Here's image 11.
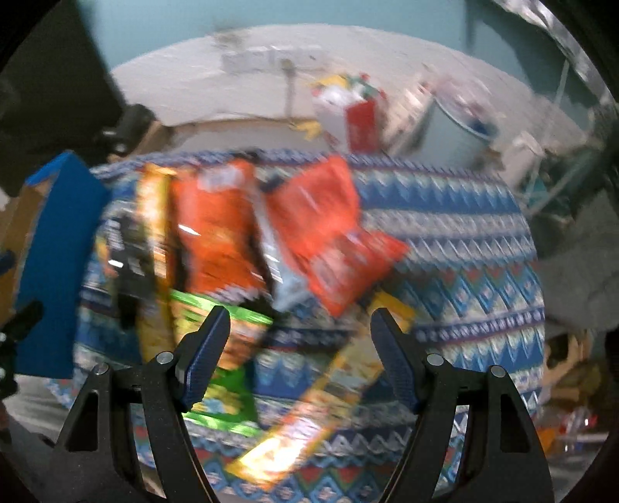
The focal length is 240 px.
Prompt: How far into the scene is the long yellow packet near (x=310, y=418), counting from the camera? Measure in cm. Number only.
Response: 15.5

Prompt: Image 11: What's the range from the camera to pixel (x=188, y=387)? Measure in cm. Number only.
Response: 6.2

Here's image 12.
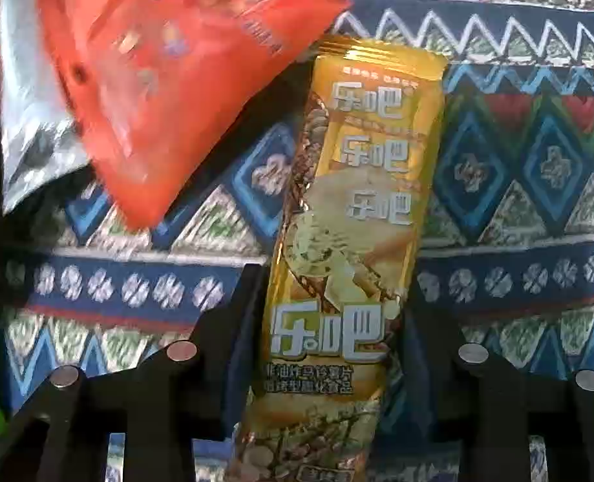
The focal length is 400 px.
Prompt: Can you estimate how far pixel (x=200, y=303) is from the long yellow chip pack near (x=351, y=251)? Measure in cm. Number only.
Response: 5.5

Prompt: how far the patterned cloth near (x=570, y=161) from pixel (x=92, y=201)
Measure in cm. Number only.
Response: 16.3

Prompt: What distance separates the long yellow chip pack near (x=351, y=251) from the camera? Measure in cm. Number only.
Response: 8.8

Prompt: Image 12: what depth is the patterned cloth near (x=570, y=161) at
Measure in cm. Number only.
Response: 11.1

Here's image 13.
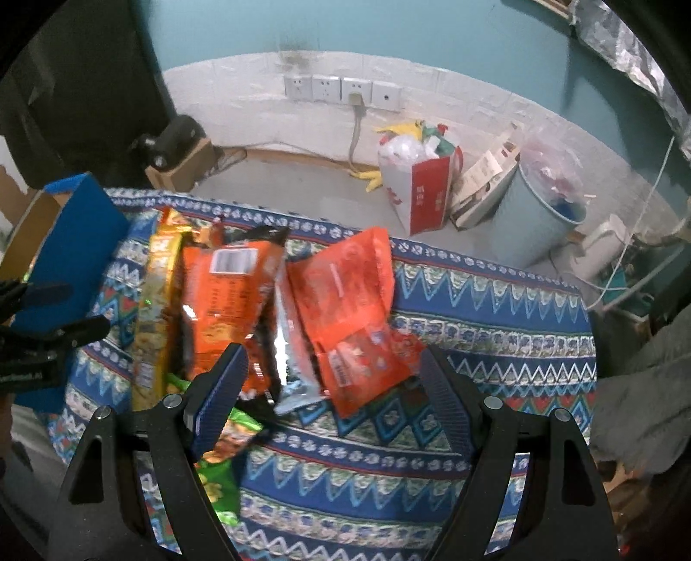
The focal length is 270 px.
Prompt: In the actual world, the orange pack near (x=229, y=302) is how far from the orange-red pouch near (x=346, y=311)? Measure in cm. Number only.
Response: 9.2

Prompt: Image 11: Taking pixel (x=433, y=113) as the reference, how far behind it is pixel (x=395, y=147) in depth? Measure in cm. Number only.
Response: 15.7

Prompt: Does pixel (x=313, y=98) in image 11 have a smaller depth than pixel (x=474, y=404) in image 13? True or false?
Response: false

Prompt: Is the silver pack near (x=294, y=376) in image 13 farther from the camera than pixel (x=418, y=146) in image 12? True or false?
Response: true

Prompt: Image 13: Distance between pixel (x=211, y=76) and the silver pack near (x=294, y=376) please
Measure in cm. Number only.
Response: 91.9

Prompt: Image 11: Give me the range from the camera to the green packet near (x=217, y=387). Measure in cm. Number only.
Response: 16.2

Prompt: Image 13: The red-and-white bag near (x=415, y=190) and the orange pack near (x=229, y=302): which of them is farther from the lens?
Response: red-and-white bag

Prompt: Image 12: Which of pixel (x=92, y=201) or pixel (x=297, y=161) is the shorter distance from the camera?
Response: pixel (x=297, y=161)

